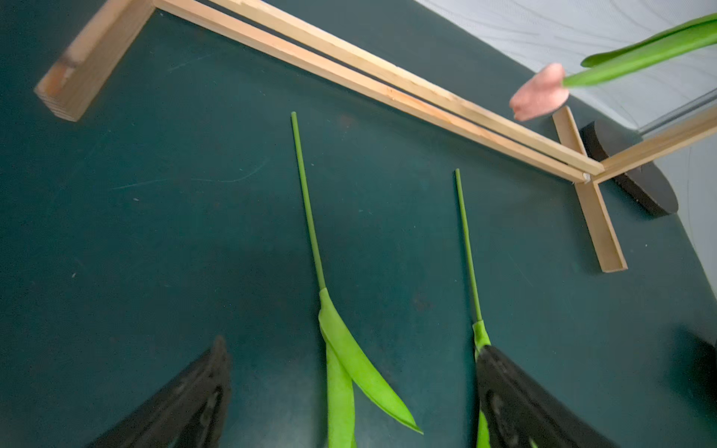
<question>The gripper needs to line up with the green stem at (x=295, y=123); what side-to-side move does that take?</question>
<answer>left: 5.7 centimeters</answer>
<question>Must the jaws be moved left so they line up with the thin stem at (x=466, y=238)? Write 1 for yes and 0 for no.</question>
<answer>0</answer>
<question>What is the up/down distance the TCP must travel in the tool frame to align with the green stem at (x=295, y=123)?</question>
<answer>up: 5.4 centimeters</answer>
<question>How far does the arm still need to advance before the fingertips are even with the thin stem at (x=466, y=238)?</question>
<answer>roughly 16.9 centimeters</answer>
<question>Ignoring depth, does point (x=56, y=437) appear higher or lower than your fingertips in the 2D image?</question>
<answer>lower</answer>
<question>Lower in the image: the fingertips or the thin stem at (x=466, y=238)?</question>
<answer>the fingertips</answer>
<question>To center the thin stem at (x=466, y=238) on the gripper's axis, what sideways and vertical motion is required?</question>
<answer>right: 12.1 centimeters, then down: 5.3 centimeters</answer>
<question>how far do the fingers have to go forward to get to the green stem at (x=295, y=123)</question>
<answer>roughly 18.9 centimeters</answer>
